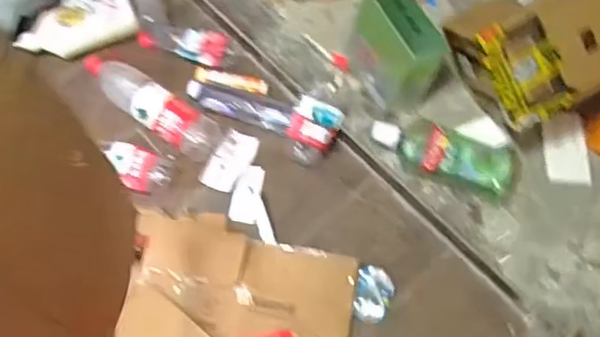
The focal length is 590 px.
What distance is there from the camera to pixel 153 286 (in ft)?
3.301

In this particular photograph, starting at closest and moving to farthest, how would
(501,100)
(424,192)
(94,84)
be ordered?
1. (501,100)
2. (424,192)
3. (94,84)

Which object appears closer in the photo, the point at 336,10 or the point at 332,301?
the point at 332,301

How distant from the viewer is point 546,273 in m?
1.033

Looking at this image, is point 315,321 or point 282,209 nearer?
point 315,321

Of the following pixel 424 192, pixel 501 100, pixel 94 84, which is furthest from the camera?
pixel 94 84

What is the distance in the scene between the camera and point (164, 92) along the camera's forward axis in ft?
3.731

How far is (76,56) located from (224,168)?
1.294 feet

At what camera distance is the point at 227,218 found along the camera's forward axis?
1116 millimetres

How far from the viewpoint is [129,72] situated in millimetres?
1162

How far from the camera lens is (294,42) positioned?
1240 mm

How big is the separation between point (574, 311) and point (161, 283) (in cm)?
69.6

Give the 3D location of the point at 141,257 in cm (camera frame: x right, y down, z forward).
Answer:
(-27.7, 15.6, 102.8)

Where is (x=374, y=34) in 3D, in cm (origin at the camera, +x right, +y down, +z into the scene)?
(13.3, -24.1, 105.7)

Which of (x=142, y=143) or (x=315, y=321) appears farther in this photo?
(x=142, y=143)

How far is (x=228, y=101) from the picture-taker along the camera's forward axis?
3.909 ft

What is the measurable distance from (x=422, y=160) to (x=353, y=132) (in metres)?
0.179

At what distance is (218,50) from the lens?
4.034 feet

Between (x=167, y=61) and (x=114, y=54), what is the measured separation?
4.41 inches

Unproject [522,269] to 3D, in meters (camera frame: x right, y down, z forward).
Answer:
(0.399, 0.182, 1.055)

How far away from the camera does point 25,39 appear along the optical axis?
1189mm

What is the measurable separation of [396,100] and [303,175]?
0.231 metres

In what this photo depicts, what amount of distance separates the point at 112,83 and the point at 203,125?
19.2 centimetres
